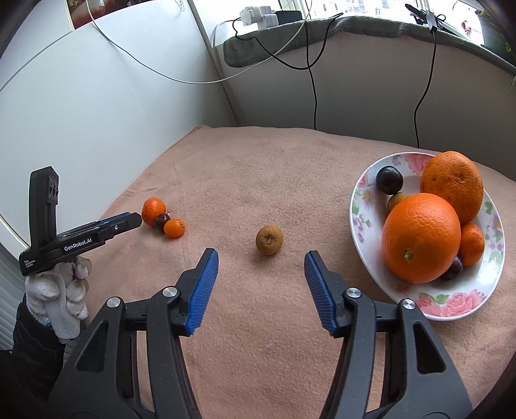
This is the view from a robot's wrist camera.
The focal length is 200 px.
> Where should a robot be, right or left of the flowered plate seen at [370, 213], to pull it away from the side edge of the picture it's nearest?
left
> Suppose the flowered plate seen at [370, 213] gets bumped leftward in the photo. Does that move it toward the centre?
yes
